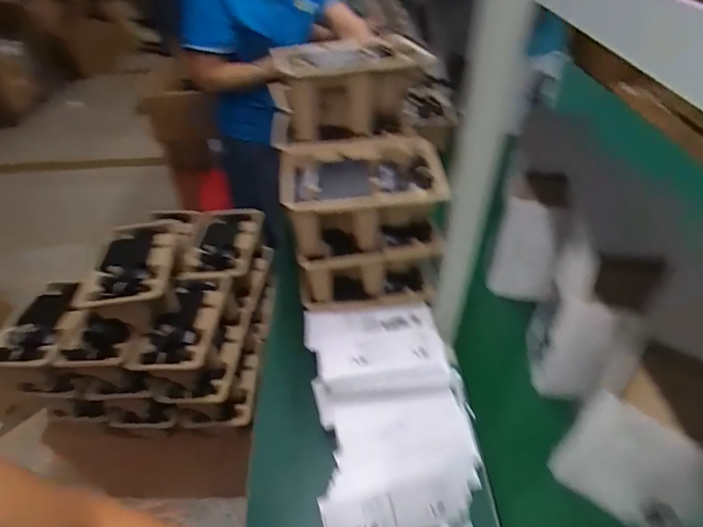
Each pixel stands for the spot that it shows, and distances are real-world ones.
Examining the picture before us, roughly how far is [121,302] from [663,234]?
2.924 feet

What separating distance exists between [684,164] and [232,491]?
3.931ft

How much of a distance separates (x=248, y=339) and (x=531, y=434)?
65.4 centimetres

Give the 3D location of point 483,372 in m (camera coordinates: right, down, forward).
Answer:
(0.252, 0.208, 0.790)

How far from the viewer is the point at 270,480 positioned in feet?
3.73

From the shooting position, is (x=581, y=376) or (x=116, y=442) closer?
(x=581, y=376)

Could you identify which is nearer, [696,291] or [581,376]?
[696,291]

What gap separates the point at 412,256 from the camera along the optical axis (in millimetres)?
651

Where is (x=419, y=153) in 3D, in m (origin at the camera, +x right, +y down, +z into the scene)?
(0.105, -0.170, 0.638)

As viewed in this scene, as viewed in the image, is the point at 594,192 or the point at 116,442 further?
the point at 116,442

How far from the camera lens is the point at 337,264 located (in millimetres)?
642

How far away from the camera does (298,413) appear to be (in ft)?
3.85

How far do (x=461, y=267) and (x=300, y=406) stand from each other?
0.73 meters

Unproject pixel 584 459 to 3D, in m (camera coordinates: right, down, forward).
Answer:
(0.306, 0.256, 0.544)

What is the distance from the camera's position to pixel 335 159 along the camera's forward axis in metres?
0.65

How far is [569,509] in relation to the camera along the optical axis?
0.65m

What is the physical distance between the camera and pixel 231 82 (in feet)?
3.94

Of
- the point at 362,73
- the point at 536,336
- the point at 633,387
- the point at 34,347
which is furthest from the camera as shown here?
the point at 34,347

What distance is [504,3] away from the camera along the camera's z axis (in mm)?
415

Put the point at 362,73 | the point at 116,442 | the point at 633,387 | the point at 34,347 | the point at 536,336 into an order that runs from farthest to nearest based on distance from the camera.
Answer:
the point at 116,442 > the point at 34,347 > the point at 536,336 > the point at 362,73 > the point at 633,387

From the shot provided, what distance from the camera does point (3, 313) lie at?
1.31m

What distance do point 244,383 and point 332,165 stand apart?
0.58 m

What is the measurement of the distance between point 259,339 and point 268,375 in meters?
0.19
